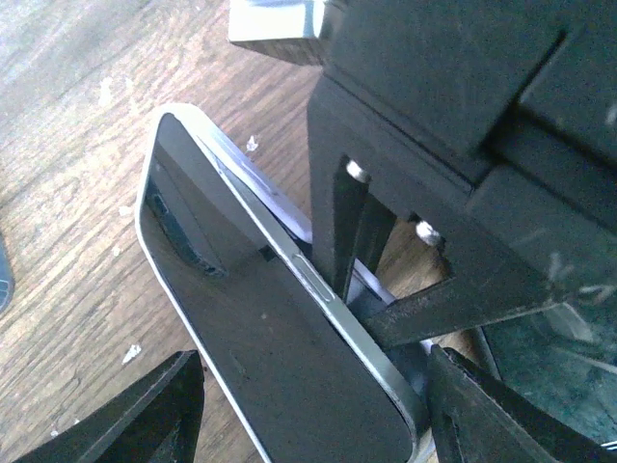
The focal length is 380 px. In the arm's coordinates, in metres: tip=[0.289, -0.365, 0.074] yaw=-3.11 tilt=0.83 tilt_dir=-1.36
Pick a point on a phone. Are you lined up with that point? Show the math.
Phone: pixel (241, 318)
Going straight down, the gripper lands at: (321, 373)
Error right in the picture ≈ -0.030 m
Error up in the picture ≈ 0.018 m
Picture right, in the arm's axes = (cos(yaw), sin(yaw)) = (cos(-3.11), sin(-3.11)) = (-1.000, -0.032)
Picture up, in the arm's axes = (-sin(yaw), cos(yaw)) = (0.032, -1.000)
Move = error right × picture right + error up × picture up = -0.030 × (-1.000, -0.032) + 0.018 × (0.032, -1.000) = (0.031, -0.017) m
Goal = tip + move = (0.289, -0.365) + (0.031, -0.017) = (0.320, -0.382) m
Length of the move = √(0.031² + (-0.017)²) = 0.035 m
Lined up (within 0.02 m)? 0.035 ≥ 0.02, so no
